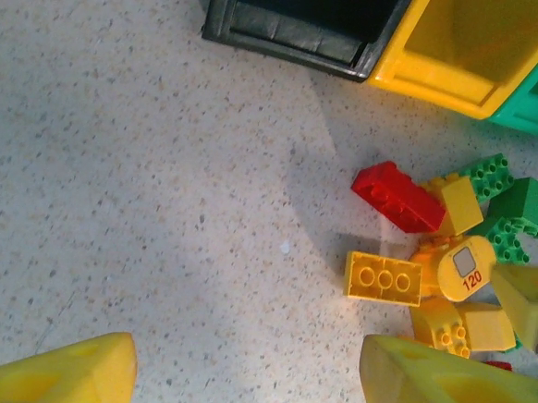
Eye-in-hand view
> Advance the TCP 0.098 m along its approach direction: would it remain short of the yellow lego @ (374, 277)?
yes
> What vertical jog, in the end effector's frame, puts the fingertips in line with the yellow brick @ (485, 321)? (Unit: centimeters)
Move the gripper 12.6 cm down.
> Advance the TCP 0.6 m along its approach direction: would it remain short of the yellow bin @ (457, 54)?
no
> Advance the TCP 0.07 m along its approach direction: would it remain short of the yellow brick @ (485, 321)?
yes
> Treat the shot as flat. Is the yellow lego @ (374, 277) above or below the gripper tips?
The yellow lego @ (374, 277) appears above the gripper tips in the shot.
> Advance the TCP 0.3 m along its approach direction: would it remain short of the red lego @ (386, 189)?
no
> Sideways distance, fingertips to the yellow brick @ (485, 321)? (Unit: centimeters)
18.9 cm to the right, more or less.
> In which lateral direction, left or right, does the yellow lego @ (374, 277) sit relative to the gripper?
Right, no doubt.
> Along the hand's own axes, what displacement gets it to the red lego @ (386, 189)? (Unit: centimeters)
Using the gripper's own axes, the move from the fingertips to the red lego @ (386, 189) is 9.8 cm to the right, 2.2 cm down and 17.0 cm forward.
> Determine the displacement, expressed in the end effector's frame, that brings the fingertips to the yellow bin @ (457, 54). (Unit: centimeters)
Using the gripper's own axes, the move from the fingertips to the yellow bin @ (457, 54) is 18.5 cm to the right, 6.1 cm up and 28.6 cm forward.
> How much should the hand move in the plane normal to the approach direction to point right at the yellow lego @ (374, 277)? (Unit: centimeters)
The gripper should go 9.1 cm to the right and 8.0 cm down.
